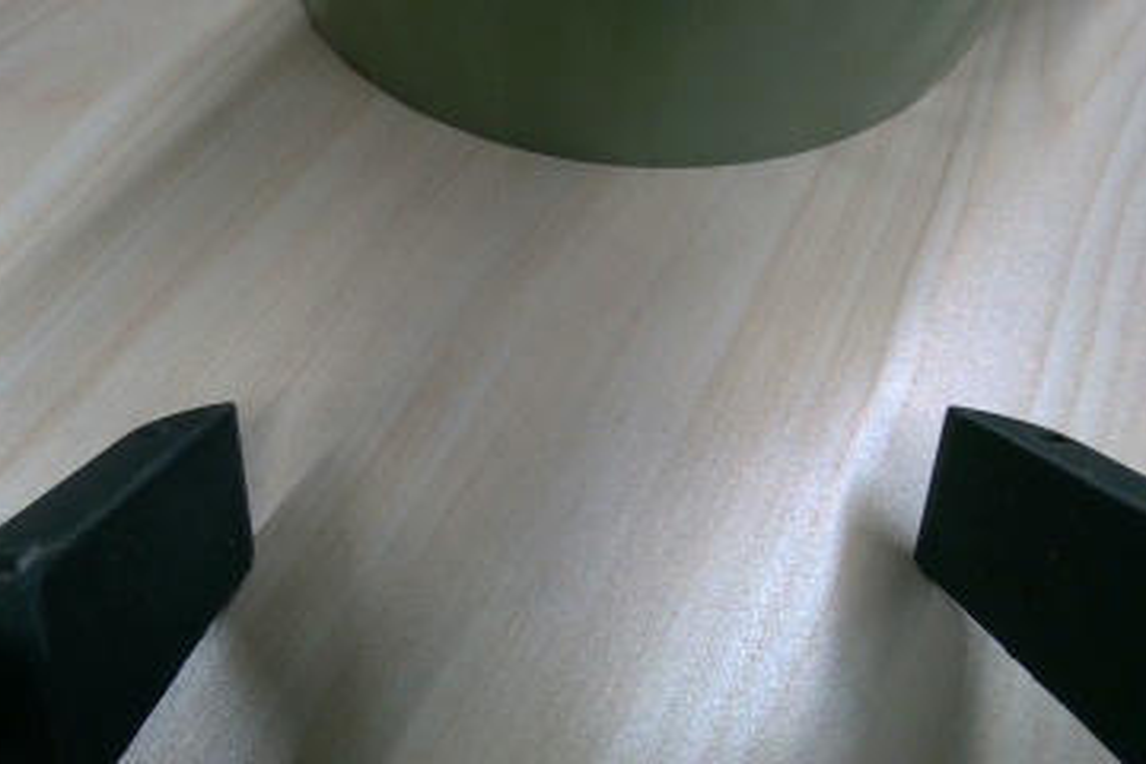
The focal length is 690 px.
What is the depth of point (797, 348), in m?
0.11
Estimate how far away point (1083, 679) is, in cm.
6.5
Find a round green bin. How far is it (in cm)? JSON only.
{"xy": [654, 84], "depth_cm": 10.9}
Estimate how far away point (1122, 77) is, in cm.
14.0
